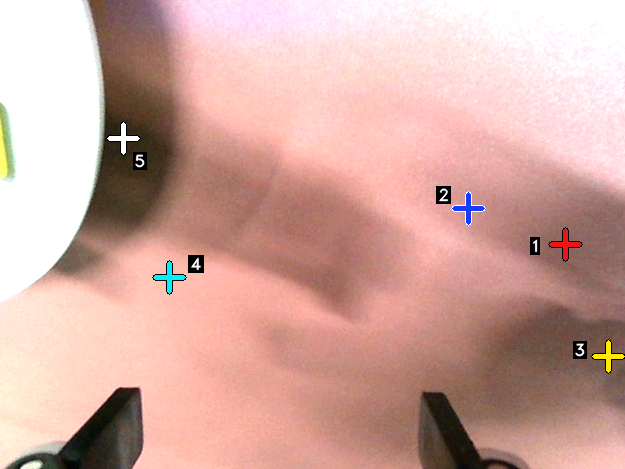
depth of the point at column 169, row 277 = 18.8 centimeters
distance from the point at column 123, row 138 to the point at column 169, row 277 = 5.8 centimeters
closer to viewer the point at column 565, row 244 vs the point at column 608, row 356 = The point at column 565, row 244
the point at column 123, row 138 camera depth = 15.8 centimeters
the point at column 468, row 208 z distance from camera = 16.1 centimeters
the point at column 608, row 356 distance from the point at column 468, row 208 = 9.4 centimeters
